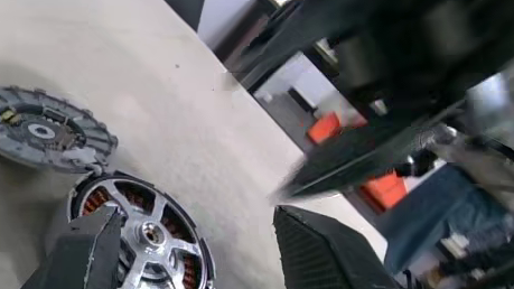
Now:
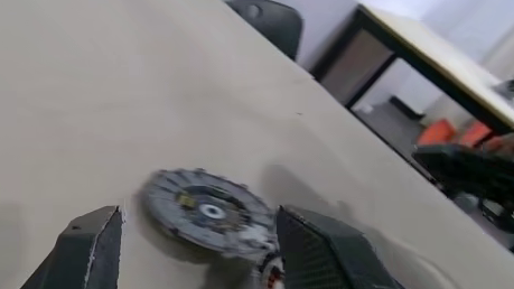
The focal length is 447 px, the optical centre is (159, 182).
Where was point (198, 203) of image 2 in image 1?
[27, 121]
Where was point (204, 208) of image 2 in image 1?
[33, 128]
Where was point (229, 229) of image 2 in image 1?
[52, 147]
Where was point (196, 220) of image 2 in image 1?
[16, 135]
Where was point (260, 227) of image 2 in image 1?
[92, 150]
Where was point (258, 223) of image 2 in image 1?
[91, 146]
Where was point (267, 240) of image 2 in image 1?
[94, 162]
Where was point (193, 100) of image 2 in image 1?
[53, 27]
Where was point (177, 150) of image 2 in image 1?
[17, 69]
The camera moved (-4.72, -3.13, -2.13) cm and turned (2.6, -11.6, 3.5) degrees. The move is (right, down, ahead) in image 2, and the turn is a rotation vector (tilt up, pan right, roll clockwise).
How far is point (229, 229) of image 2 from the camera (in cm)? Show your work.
Same point in image 1: (52, 147)
Lens distortion: small
With the camera's turn undone = (52, 147) rotated by (-2.6, 11.6, -3.5) degrees = (143, 172)
Disparity in x = 143 - 229 = -86 px
Pixels from centre = 143 - 159 = -16 px
Depth = (focal length * move right - pixels from centre * move ahead) / disparity = (447 * (-4.72) - (-16) * (-2.13)) / (-86) = (-2109.84 - 34.08) / (-86) = -2143.92 / (-86) = 24.9 cm
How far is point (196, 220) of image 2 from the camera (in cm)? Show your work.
Same point in image 1: (16, 135)
Lens distortion: small
With the camera's turn undone = (16, 135) rotated by (-2.6, 11.6, -3.5) degrees = (109, 163)
Disparity in x = 109 - 196 = -87 px
Pixels from centre = 109 - 159 = -50 px
Depth = (focal length * move right - pixels from centre * move ahead) / disparity = (447 * (-4.72) - (-50) * (-2.13)) / (-87) = (-2109.84 - 106.5) / (-87) = -2216.34 / (-87) = 25.5 cm
